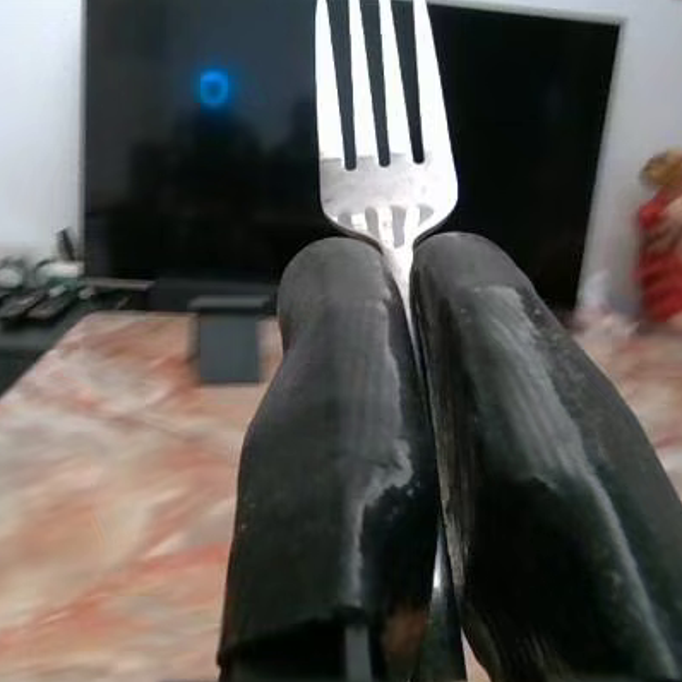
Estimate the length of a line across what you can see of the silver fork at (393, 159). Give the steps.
Actual size ≈ 2.2 cm
Endpoints: (320, 164), (452, 155)
Size in the image = sqrt((452 - 320)^2 + (164 - 155)^2) = 132 px
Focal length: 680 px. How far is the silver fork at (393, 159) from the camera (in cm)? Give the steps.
Distance from the camera = focal length * actual size / size in the image = 680 * 2.2 / 132 = 11.3 cm
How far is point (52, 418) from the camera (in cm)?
55.8
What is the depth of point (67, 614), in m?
0.338
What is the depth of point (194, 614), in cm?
34.4
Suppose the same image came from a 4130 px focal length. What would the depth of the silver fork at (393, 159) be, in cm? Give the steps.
Distance from the camera = focal length * actual size / size in the image = 4130 * 2.2 / 132 = 68.8 cm
